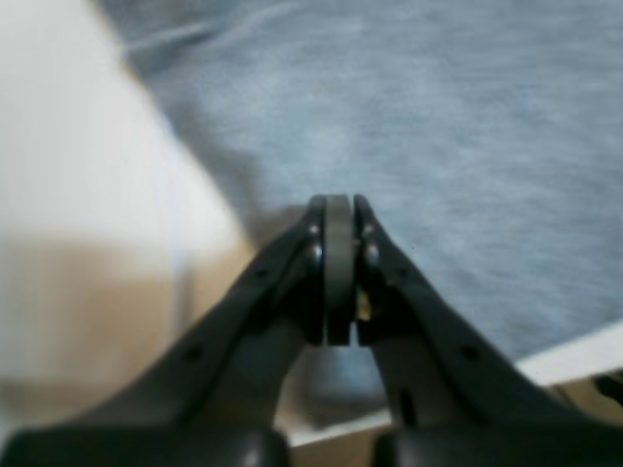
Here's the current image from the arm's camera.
The shirt located at x=465, y=130 is how far from the surface at x=148, y=40? [cm] A rough figure will do. 13 cm.
I'm trying to figure out if the surface at x=36, y=324 or the surface at x=363, y=168 is closer to the camera. Which? The surface at x=363, y=168.
Depth reading at the surface at x=89, y=52? [cm] A rough figure will do. 15 cm.
please estimate depth for the shirt located at x=465, y=130
[cm] A rough figure will do. 13 cm.
What's the length of the vector from the surface at x=36, y=324 to the surface at x=363, y=168? [cm] A rough figure will do. 16 cm.
Estimate the true distance between the surface at x=89, y=52 and the surface at x=582, y=349. [cm] A rough figure will do. 24 cm.
Does the surface at x=165, y=325 lie farther from the camera than the surface at x=599, y=121? Return a boolean. True
From the camera, how far is the surface at x=148, y=40? [cm] A rough figure will do. 15 cm.
